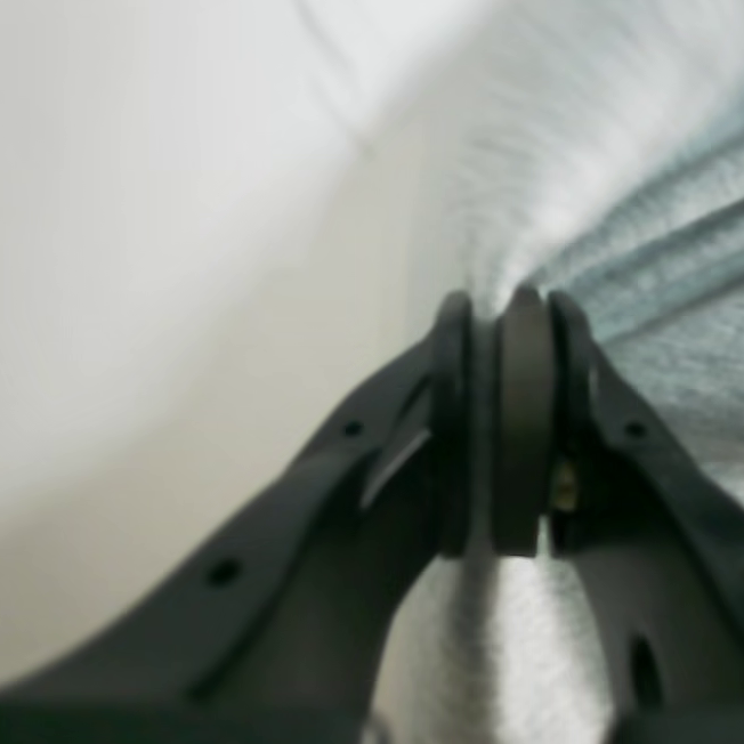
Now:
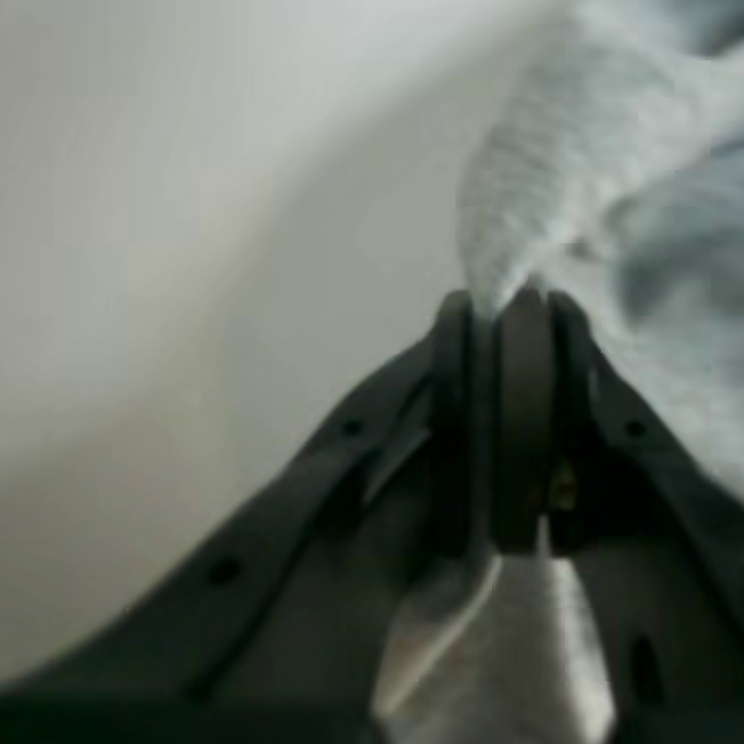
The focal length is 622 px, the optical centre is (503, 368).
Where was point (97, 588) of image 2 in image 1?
out of view
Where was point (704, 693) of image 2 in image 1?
on the gripper
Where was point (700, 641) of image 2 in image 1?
on the gripper
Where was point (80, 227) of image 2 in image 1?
out of view
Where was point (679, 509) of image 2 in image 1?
on the gripper
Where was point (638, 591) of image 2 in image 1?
on the gripper
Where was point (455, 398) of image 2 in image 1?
on the gripper
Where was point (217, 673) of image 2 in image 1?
on the gripper
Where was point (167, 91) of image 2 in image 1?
out of view
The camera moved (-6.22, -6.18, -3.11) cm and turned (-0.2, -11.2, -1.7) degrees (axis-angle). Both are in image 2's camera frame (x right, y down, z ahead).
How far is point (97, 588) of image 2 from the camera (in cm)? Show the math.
In image 1: out of view, so can't triangulate
Estimated depth ≈ 19.7 cm
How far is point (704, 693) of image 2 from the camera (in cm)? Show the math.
In image 1: it moves with the camera, so can't triangulate
Estimated depth ≈ 6.3 cm
